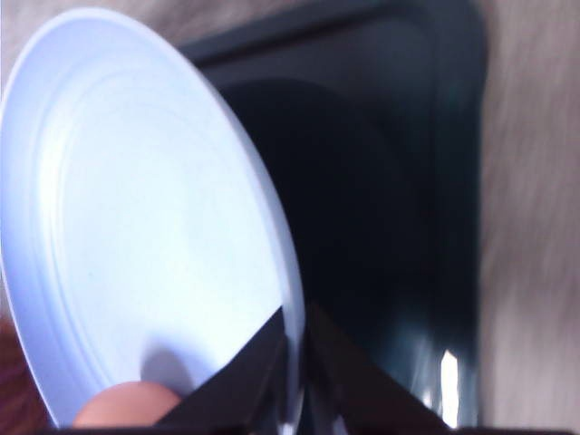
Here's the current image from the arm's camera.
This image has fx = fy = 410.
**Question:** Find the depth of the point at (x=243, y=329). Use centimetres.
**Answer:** roughly 14.0 cm

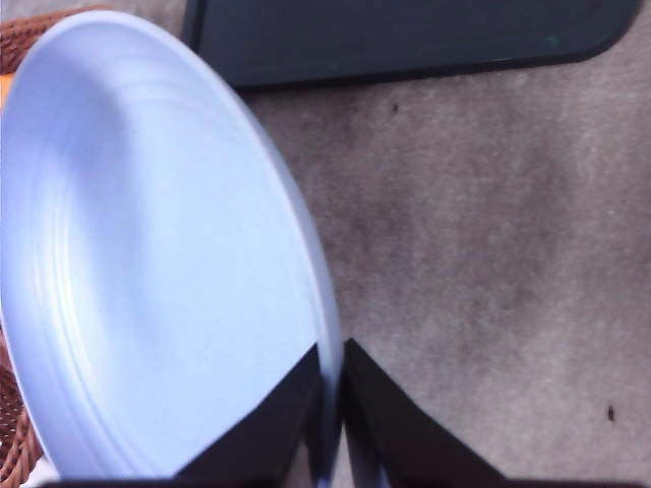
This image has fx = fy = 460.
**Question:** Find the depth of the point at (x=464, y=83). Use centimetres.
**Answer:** roughly 22.0 cm

